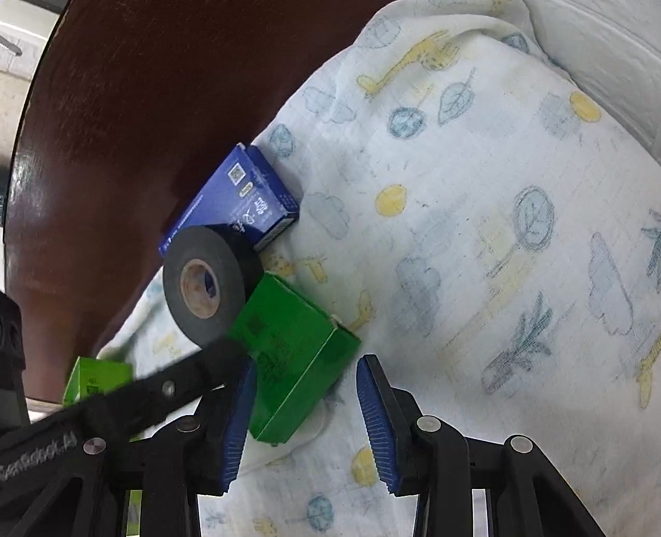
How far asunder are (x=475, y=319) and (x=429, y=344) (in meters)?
0.02

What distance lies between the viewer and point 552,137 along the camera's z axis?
9.5 centimetres

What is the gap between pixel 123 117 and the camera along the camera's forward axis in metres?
0.14

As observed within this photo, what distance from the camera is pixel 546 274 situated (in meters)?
0.09

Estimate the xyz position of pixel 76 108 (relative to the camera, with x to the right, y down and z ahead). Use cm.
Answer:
(-13.7, -9.2, 11.9)

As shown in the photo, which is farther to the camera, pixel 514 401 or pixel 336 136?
pixel 336 136

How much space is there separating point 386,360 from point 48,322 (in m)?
0.35

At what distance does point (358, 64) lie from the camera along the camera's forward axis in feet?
0.43

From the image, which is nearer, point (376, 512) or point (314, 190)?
point (376, 512)

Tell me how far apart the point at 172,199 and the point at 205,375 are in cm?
13.7

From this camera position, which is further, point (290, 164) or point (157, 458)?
point (290, 164)

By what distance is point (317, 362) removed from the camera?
4.66 inches

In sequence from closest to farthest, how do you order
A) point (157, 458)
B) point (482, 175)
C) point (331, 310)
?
1. point (157, 458)
2. point (482, 175)
3. point (331, 310)

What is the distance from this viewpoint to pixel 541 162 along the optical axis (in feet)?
0.32

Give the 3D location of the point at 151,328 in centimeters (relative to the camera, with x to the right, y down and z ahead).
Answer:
(-17.7, 5.9, 27.9)

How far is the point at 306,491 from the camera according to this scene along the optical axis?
0.13 m

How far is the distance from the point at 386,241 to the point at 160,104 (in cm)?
14.0

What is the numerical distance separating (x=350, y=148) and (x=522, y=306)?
112 mm

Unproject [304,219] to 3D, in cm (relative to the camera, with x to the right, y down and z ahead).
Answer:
(-1.3, -2.6, 16.5)

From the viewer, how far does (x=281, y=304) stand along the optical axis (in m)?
0.14

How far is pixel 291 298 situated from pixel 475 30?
0.537 feet

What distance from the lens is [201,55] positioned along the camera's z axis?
0.424 ft

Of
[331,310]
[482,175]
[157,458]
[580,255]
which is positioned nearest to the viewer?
[157,458]
